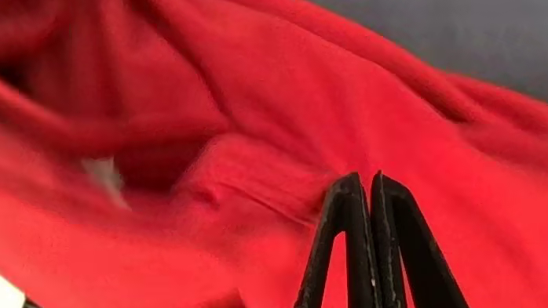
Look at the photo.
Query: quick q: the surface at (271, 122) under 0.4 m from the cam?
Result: yep
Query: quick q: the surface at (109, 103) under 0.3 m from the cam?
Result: yep
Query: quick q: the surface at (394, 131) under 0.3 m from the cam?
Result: yep
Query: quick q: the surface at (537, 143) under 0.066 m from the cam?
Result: nope
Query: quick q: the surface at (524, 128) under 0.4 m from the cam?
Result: yep
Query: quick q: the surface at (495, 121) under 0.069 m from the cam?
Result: nope
